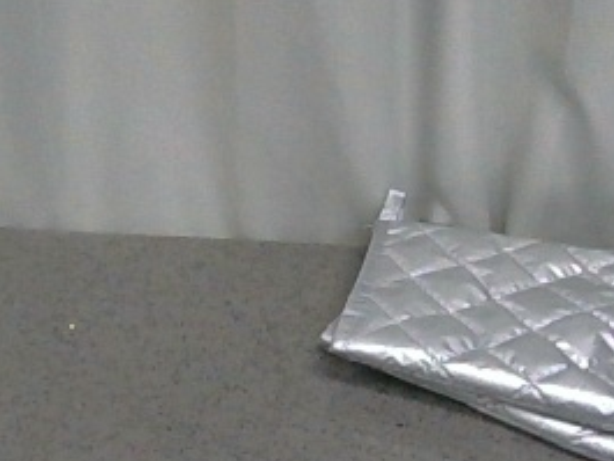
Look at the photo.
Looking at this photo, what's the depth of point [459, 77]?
That's 0.606 metres.
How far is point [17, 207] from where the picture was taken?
About 0.644 metres.
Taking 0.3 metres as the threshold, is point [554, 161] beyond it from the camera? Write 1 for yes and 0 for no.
1
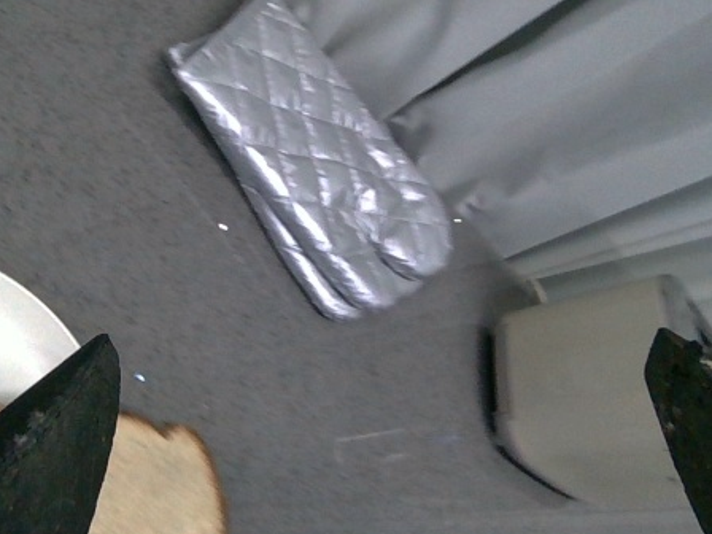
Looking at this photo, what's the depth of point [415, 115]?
That's 0.581 metres.
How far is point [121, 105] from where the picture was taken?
About 0.362 metres.
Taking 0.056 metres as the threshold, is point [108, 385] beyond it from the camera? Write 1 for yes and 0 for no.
1
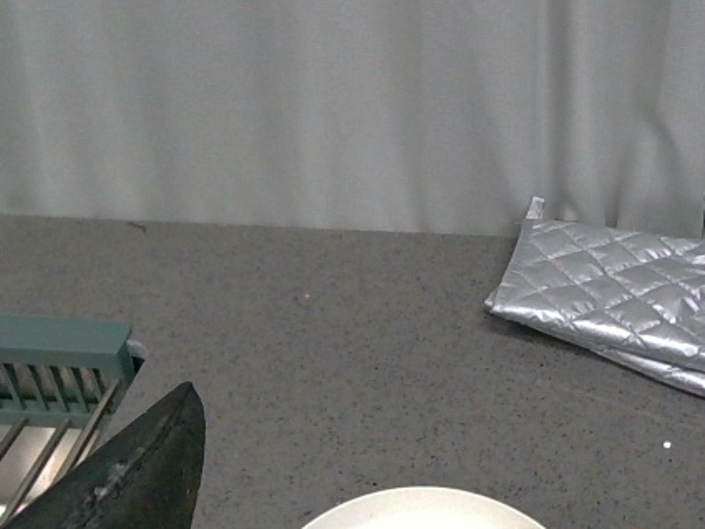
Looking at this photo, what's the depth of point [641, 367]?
That's 0.469 metres.
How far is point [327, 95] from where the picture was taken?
About 0.597 metres.
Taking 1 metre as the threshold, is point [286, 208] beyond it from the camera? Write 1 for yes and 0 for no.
0
